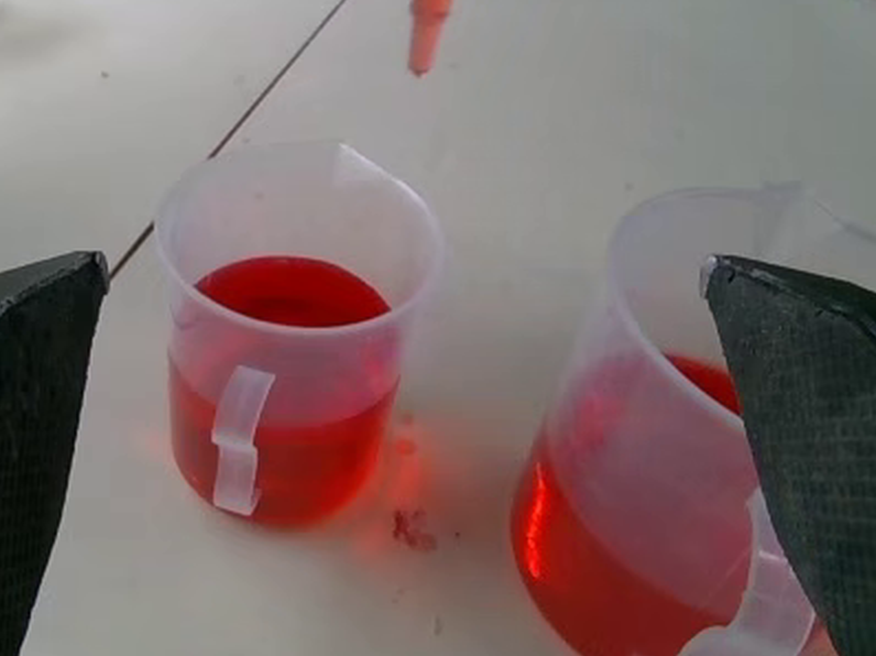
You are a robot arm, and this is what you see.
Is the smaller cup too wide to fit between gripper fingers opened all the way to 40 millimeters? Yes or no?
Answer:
yes
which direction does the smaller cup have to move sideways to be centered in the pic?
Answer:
right
